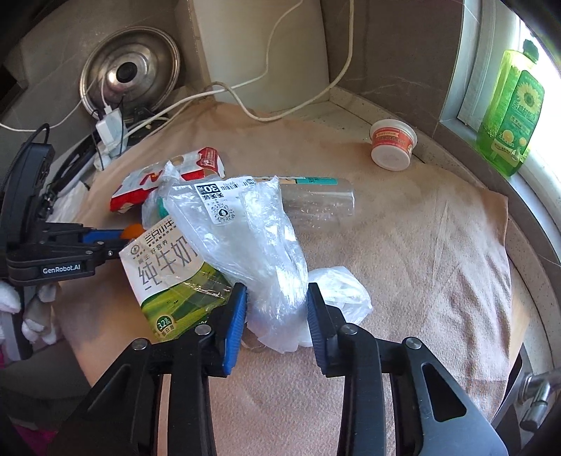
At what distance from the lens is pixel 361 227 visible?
21.6 centimetres

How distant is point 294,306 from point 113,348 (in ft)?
0.637

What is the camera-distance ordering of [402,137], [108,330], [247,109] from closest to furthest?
[108,330] < [402,137] < [247,109]

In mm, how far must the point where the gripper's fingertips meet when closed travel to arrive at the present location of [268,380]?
73

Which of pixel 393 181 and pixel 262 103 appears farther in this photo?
pixel 262 103

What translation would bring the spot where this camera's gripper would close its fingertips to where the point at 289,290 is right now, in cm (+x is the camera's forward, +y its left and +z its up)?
(-1.5, -0.6, 0.5)

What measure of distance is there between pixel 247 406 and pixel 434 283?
197 millimetres

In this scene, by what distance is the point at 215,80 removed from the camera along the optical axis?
0.322m

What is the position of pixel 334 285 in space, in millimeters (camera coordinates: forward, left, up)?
(133, -37, -33)

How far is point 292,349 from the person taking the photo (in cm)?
12.4

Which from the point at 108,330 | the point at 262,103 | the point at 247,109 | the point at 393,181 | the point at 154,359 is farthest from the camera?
the point at 262,103

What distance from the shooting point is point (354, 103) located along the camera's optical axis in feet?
1.291

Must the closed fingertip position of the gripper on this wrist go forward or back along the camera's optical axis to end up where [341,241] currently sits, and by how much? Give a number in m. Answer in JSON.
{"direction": "forward", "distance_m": 0.080}

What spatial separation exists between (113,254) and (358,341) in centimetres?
19.9

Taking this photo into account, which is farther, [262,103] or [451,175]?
[262,103]

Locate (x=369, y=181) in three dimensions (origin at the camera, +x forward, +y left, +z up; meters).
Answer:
(0.261, -0.122, 0.069)

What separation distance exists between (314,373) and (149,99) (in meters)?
0.686

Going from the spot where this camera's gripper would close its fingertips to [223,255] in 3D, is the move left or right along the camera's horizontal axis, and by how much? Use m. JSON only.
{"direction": "left", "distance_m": 0.034}

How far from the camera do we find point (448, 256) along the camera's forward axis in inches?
7.04

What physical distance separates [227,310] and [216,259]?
0.148 ft

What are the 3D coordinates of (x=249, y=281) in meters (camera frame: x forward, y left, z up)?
(0.120, 0.015, -0.027)

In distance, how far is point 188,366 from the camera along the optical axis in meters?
0.056

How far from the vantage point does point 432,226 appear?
0.203m

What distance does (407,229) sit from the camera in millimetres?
206

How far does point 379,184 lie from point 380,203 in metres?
0.037

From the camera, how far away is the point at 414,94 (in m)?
0.266

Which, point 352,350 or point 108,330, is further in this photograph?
point 108,330
